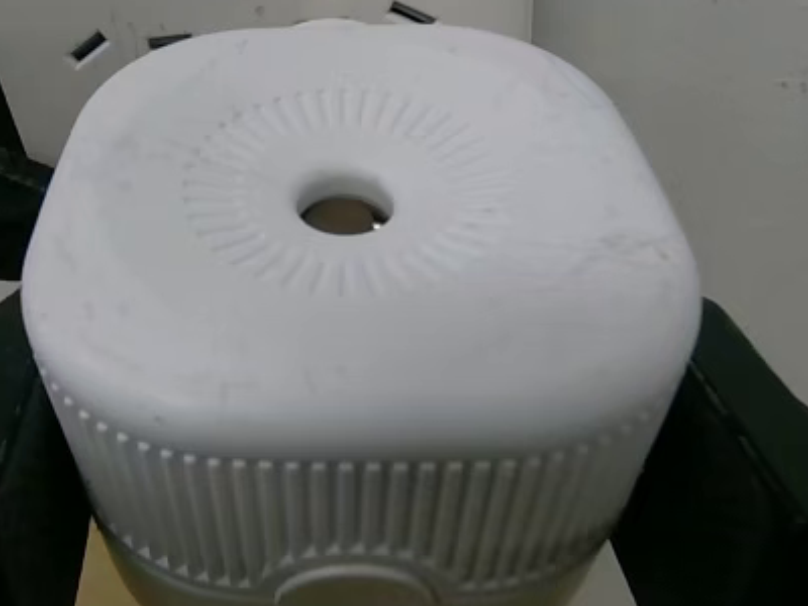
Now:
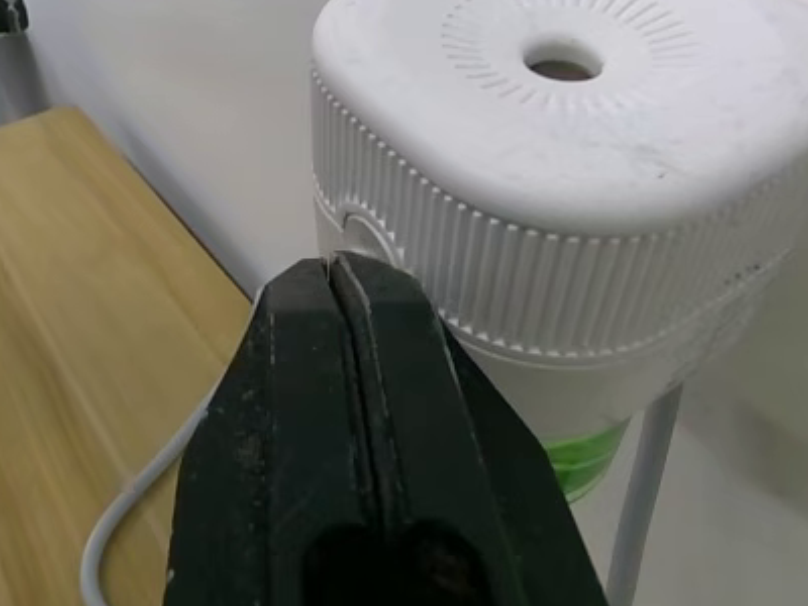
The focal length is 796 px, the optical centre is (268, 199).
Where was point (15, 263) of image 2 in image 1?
out of view
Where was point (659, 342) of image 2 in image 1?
moved
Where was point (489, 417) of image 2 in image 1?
on the gripper
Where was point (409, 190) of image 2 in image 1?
moved
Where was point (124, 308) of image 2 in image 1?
out of view
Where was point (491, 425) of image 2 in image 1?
on the gripper
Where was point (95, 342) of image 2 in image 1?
out of view
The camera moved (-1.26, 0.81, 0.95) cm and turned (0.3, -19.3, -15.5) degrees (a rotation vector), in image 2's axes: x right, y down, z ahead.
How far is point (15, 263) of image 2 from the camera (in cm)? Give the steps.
In image 1: out of view, so can't triangulate
Depth ≈ 44.5 cm
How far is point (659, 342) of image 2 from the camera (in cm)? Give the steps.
In image 1: it moved, so can't triangulate
Depth ≈ 8.7 cm
